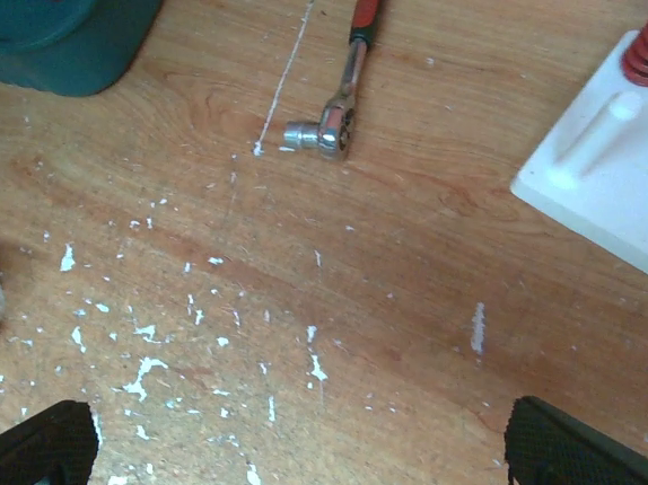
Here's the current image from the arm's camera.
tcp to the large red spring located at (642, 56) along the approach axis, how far 18.8 centimeters
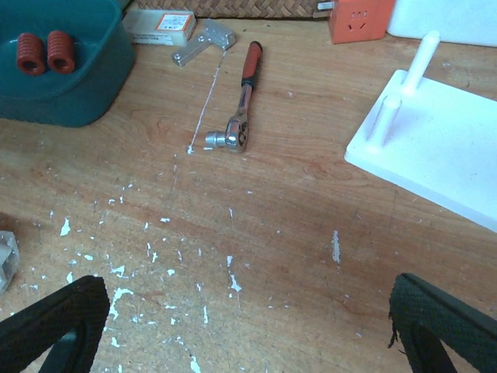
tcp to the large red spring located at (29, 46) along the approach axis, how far 34.4 centimeters
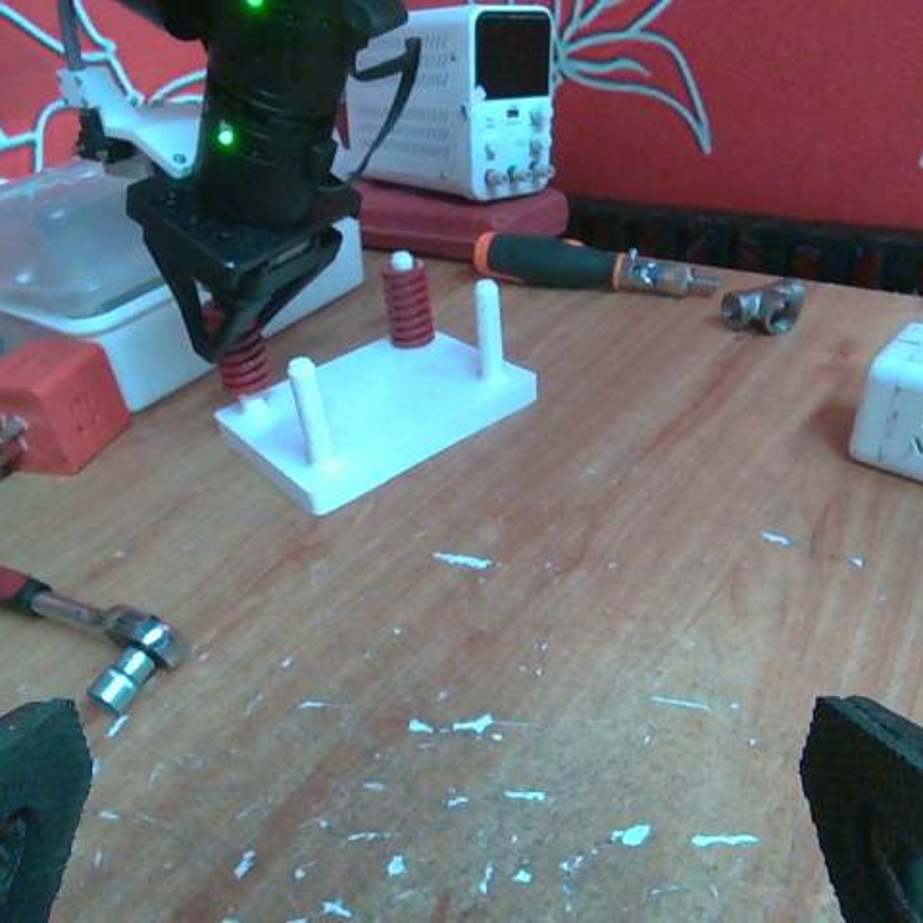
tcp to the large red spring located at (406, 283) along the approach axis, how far 40.7 centimeters
